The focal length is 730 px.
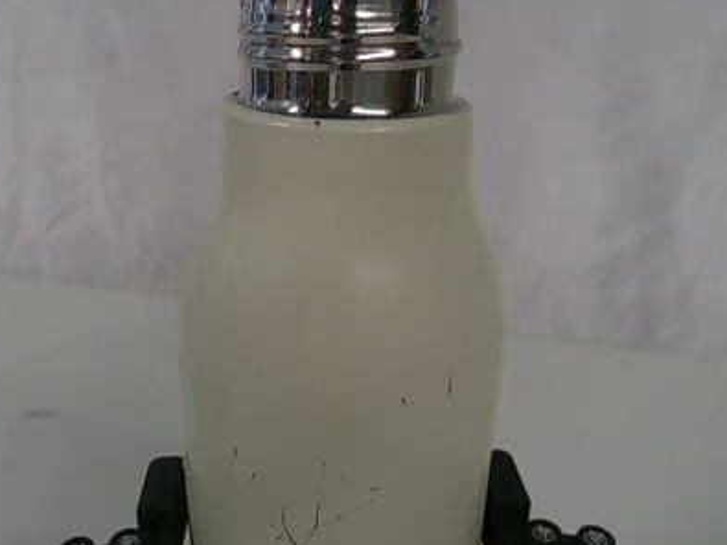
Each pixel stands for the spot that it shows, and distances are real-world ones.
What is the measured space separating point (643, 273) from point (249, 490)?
45.5 cm

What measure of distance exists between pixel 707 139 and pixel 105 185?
1.455 feet

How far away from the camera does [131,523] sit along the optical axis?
31.4cm

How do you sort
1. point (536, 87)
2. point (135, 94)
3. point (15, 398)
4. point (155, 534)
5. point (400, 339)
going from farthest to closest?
point (135, 94), point (536, 87), point (15, 398), point (155, 534), point (400, 339)

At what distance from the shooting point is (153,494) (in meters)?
0.157

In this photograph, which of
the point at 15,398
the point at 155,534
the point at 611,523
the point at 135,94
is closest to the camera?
the point at 155,534

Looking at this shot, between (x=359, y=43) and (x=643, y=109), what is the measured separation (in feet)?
1.412

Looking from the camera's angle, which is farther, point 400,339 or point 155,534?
point 155,534

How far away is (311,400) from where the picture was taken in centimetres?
12.5

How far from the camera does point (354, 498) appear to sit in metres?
0.133

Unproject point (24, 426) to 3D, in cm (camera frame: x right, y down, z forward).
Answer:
(-18.2, 8.3, 37.8)

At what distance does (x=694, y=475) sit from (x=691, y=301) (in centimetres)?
20.1

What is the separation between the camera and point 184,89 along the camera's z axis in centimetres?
53.0

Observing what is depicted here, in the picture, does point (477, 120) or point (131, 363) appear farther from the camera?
point (477, 120)

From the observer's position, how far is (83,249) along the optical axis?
59.8 cm

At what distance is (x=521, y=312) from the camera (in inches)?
21.91

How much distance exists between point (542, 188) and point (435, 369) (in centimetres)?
41.4

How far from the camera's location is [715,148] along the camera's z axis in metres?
0.496

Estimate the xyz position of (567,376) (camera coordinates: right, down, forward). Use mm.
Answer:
(123, 63, 454)

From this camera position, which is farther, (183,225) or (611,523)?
(183,225)

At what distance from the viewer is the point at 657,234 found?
1.710 ft

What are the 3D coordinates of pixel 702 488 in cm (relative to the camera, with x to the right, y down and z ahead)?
(15.9, 10.2, 35.8)
